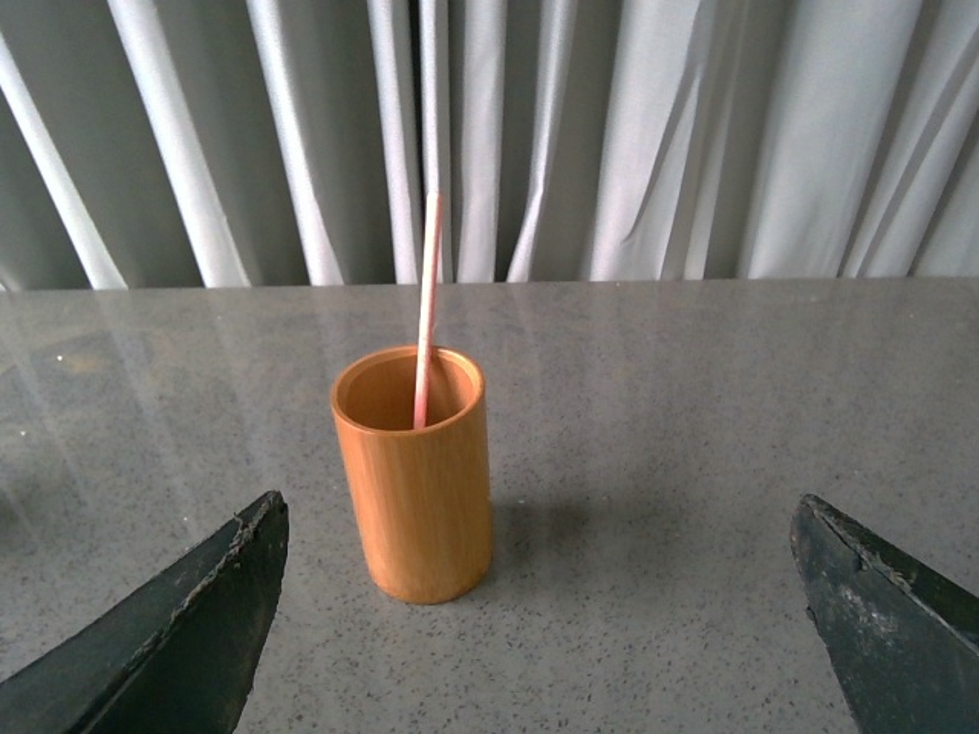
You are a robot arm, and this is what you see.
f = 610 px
Query: Give me the range from the camera to the cup at (419, 482). In centimetres, please. Leave out the unit.
Result: 30.3
Query: can u tell if the cup at (419, 482) is left or right of gripper
Result: left
